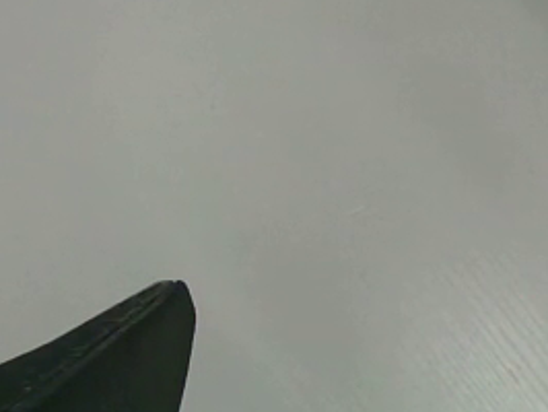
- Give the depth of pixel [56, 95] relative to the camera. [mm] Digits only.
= 364
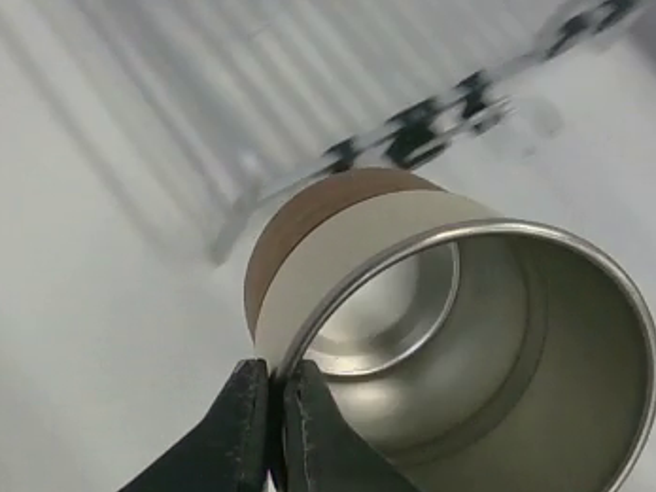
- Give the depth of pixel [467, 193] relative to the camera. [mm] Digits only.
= 541
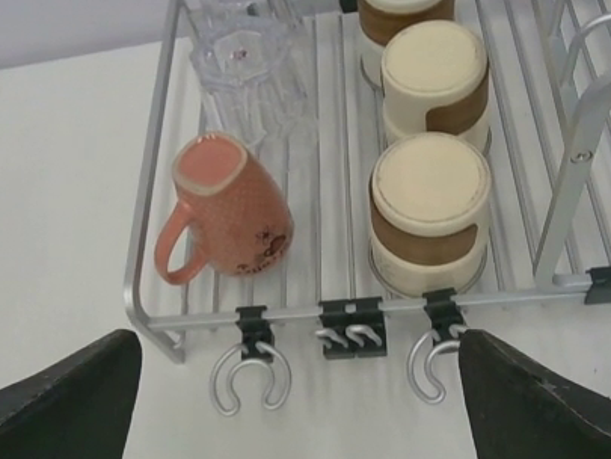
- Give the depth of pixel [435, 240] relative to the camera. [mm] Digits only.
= 319
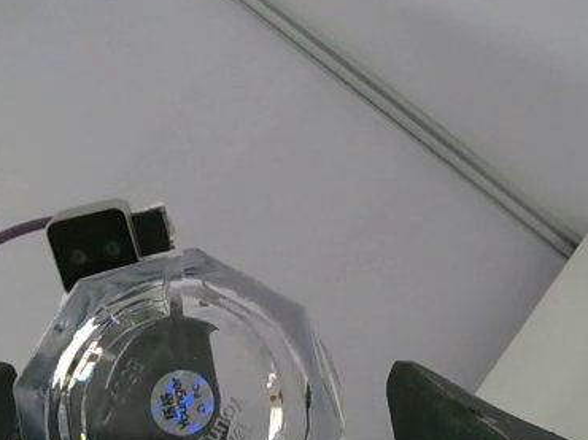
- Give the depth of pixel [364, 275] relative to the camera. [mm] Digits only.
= 924
